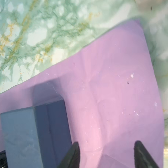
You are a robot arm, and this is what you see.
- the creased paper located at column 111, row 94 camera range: 22.7 centimetres.
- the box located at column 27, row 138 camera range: 26.6 centimetres.
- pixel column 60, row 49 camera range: 29.7 centimetres.
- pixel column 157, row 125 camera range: 18.2 centimetres.
